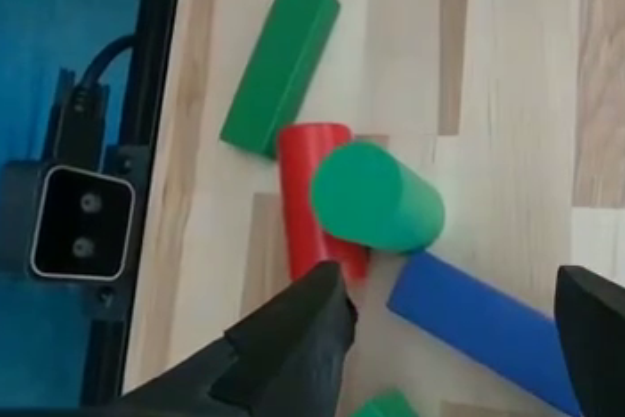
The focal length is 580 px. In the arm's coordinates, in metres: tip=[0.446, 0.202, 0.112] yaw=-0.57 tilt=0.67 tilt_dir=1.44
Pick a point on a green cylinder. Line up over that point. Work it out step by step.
Green cylinder: pixel (376, 198)
Spot straight below the gripper: (519, 306)
Gap right in the picture ~ -0.034 m
Gap up in the picture ~ 0.029 m
Picture right, in the arm's axes = (cos(yaw), sin(yaw)) = (cos(-0.57), sin(-0.57)) = (0.842, -0.540)
Picture up, in the arm's axes = (-sin(yaw), cos(yaw)) = (0.540, 0.842)
Move = gap right * picture right + gap up * picture up = -0.034 * (0.842, -0.540) + 0.029 * (0.540, 0.842) = (-0.013, 0.043) m
Target = tip + move = (0.446, 0.202) + (-0.013, 0.043) = (0.433, 0.245) m
Distance to move = sqrt((-0.013)**2 + 0.043**2) = 0.045 m
Already lined up (within 0.02 m)? 0.045 >= 0.02, so no
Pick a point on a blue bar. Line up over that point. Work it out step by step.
Blue bar: pixel (488, 332)
Spot straight below the gripper: (519, 306)
Gap right in the picture ~ -0.010 m
Gap up in the picture ~ -0.008 m
Picture right, in the arm's axes = (cos(yaw), sin(yaw)) = (cos(-0.57), sin(-0.57)) = (0.842, -0.540)
Picture up, in the arm's axes = (-sin(yaw), cos(yaw)) = (0.540, 0.842)
Move = gap right * picture right + gap up * picture up = -0.010 * (0.842, -0.540) + (-0.008) * (0.540, 0.842) = (-0.013, -0.001) m
Target = tip + move = (0.446, 0.202) + (-0.013, -0.001) = (0.433, 0.201) m
Distance to move = sqrt((-0.013)**2 + (-0.001)**2) = 0.013 m
Already lined up (within 0.02 m)? 0.013 < 0.02, so yes
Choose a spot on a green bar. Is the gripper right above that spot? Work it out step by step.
Green bar: pixel (280, 66)
Spot straight below the gripper: (519, 306)
Gap right in the picture ~ -0.092 m
Gap up in the picture ~ 0.097 m
Picture right, in the arm's axes = (cos(yaw), sin(yaw)) = (cos(-0.57), sin(-0.57)) = (0.842, -0.540)
Picture up, in the arm's axes = (-sin(yaw), cos(yaw)) = (0.540, 0.842)
Move = gap right * picture right + gap up * picture up = -0.092 * (0.842, -0.540) + 0.097 * (0.540, 0.842) = (-0.025, 0.131) m
Target = tip + move = (0.446, 0.202) + (-0.025, 0.131) = (0.421, 0.333) m
Distance to move = sqrt((-0.025)**2 + 0.131**2) = 0.133 m
Lined up (within 0.02 m)? 0.133 >= 0.02, so no
